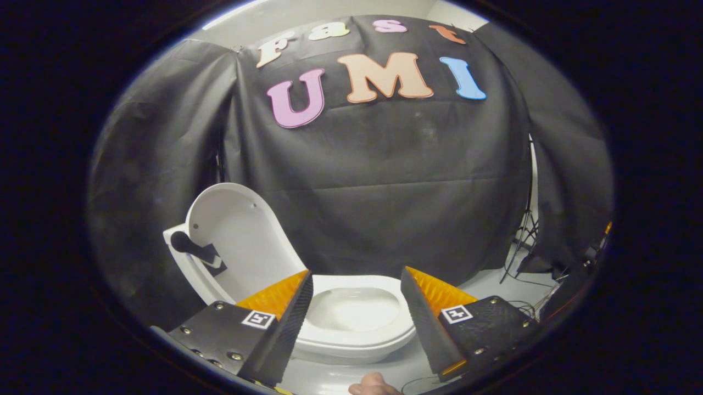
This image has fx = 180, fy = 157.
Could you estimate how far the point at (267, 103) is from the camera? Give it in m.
0.678 meters.
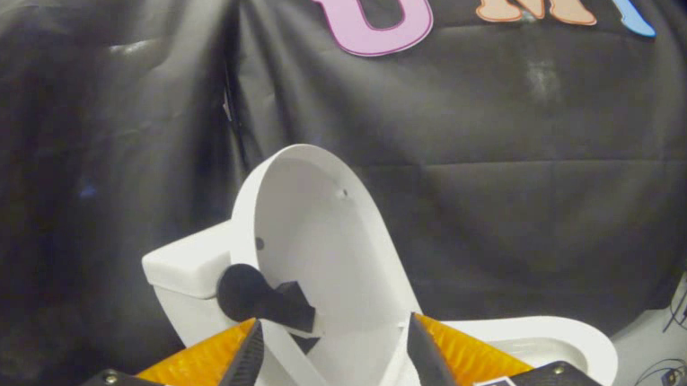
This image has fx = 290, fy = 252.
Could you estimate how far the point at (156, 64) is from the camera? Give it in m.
0.523 meters.
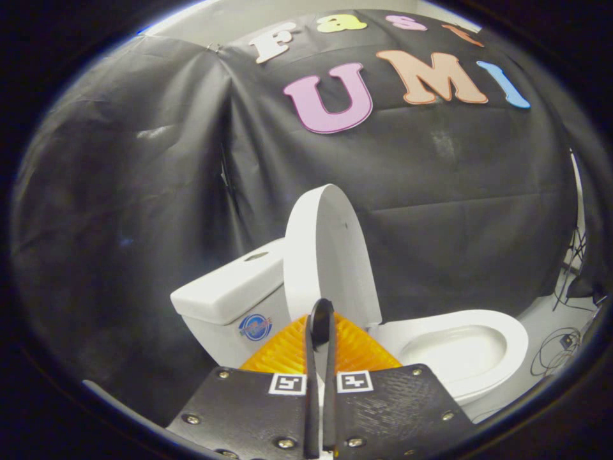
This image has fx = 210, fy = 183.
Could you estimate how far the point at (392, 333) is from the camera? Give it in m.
0.454 meters.
